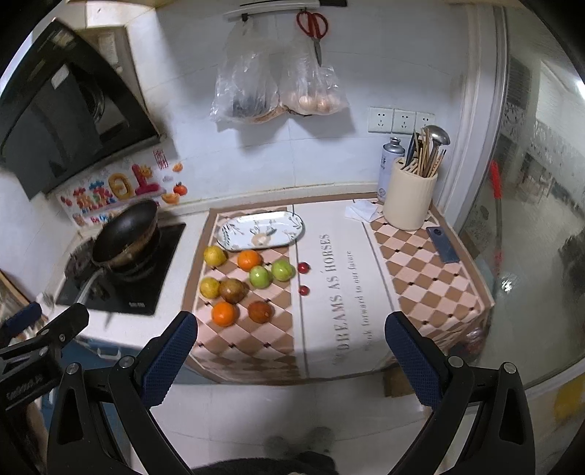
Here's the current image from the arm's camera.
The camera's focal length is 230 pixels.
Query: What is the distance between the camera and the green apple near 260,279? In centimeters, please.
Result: I'd say 56.5 cm.
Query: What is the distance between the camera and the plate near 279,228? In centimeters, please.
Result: I'd say 73.7 cm.
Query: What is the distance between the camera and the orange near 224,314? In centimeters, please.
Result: I'd say 50.6 cm.
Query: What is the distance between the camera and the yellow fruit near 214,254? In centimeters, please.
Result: I'd say 64.1 cm.
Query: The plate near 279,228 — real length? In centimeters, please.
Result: Around 28.7 cm long.
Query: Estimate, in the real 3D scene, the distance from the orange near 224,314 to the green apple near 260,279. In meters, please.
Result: It's about 0.127 m.
